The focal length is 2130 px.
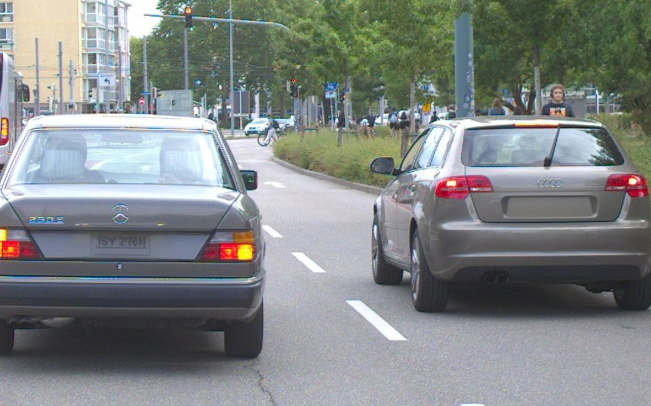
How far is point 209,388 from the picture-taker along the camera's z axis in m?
11.2

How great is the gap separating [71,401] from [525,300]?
21.6 feet

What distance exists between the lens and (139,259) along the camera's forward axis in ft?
36.7

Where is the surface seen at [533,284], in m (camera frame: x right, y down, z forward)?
(1.43, 0.56, 14.76)

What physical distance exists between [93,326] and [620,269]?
464 centimetres

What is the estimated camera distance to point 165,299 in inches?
440

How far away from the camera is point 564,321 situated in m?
15.1

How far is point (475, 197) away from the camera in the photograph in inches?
583

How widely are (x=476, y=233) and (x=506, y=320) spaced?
0.82 metres

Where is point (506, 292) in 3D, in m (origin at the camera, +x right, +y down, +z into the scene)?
(1.28, 0.63, 15.22)

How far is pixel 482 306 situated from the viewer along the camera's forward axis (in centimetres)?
1627

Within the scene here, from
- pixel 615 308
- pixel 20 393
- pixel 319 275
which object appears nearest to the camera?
pixel 20 393

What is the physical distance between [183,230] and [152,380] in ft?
2.92

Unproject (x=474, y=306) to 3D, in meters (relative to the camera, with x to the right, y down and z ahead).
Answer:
(1.05, 0.73, 15.24)

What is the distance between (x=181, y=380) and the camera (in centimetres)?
1147

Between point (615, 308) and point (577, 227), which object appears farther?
point (615, 308)

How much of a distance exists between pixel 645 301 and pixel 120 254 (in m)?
5.61

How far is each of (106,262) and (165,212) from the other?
0.42 meters

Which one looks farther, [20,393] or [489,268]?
[489,268]

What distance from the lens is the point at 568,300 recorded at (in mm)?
16733

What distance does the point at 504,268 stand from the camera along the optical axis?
1457 cm

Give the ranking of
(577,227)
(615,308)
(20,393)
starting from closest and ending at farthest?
(20,393)
(577,227)
(615,308)
